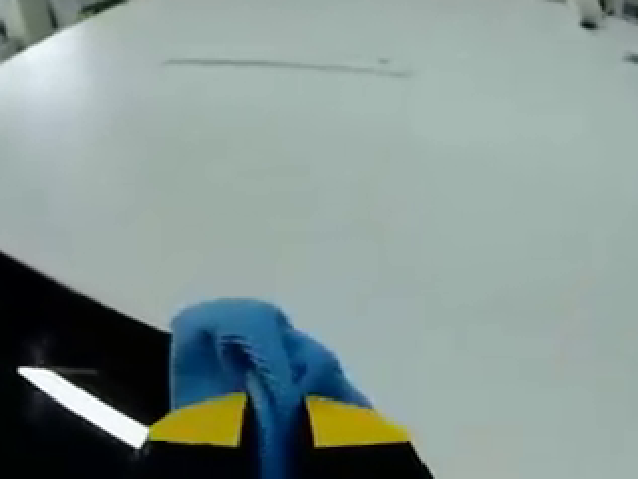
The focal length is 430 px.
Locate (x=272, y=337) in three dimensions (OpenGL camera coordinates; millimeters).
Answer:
(-13, -28, -119)

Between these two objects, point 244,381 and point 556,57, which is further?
point 556,57

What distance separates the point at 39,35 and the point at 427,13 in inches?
161.84

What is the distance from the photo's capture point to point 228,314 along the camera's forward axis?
12.3 cm

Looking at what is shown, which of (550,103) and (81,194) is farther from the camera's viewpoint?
(550,103)

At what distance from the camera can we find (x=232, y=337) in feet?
0.38

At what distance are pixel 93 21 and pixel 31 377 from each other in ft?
2.99

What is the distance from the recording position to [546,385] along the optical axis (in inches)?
6.35

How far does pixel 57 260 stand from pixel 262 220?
0.422 feet

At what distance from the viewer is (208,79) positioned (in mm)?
415

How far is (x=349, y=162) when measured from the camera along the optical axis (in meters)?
0.29

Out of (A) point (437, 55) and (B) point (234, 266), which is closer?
(B) point (234, 266)

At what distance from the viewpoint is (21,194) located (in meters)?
0.28

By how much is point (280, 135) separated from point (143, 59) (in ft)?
1.03

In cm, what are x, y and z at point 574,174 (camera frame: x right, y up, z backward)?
(19.1, 4.4, -27.2)

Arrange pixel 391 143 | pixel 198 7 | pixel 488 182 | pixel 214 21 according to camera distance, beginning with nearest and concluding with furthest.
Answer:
pixel 488 182
pixel 391 143
pixel 214 21
pixel 198 7

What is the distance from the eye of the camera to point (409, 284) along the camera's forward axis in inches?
8.16

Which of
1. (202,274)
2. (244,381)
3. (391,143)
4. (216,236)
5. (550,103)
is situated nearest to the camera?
(244,381)

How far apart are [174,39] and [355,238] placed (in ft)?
1.64

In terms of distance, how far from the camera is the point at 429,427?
15.3 centimetres

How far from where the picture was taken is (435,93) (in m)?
0.37

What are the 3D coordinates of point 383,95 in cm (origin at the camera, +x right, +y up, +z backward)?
(6.1, 12.8, -36.6)

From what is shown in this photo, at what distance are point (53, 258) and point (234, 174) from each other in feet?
0.43
